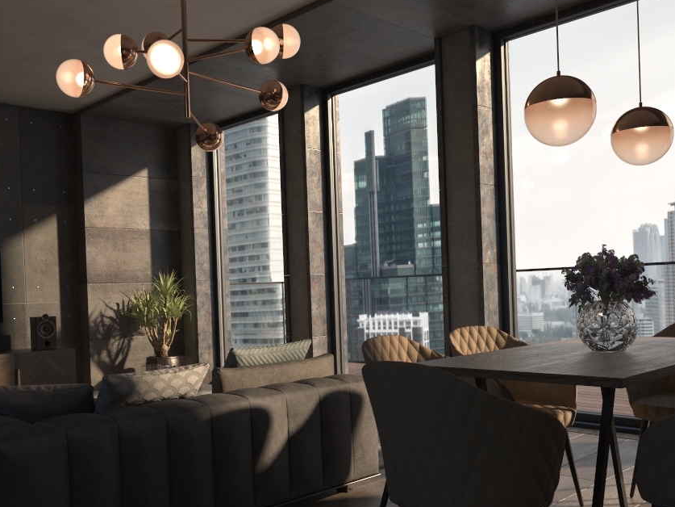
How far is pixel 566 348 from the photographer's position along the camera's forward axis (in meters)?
2.92

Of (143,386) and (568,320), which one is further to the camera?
(568,320)

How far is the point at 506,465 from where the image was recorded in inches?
75.0

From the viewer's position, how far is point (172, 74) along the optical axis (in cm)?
370

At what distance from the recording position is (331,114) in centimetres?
703

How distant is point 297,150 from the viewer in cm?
697

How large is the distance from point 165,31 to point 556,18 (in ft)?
12.2

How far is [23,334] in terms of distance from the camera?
719cm

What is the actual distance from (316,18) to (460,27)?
1134 millimetres

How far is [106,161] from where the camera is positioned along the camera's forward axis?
25.6 ft

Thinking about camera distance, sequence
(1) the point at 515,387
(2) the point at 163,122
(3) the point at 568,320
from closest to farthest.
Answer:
(1) the point at 515,387 < (3) the point at 568,320 < (2) the point at 163,122

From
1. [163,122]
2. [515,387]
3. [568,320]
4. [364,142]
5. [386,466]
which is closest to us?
[386,466]

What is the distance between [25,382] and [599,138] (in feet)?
17.9

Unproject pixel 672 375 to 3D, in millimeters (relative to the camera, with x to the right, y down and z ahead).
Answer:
(1684, 617, 3614)

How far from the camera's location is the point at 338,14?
206 inches

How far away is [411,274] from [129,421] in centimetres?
394

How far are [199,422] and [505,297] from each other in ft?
10.9

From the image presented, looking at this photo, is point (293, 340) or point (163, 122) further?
point (163, 122)

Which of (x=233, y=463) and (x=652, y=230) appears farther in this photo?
(x=652, y=230)

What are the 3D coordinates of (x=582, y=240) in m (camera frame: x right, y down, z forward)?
(1.77, -0.09, 5.22)

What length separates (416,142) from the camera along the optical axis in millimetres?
6293

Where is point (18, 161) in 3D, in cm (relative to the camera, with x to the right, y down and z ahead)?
(-328, -95, 730)

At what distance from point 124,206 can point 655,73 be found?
5441 mm
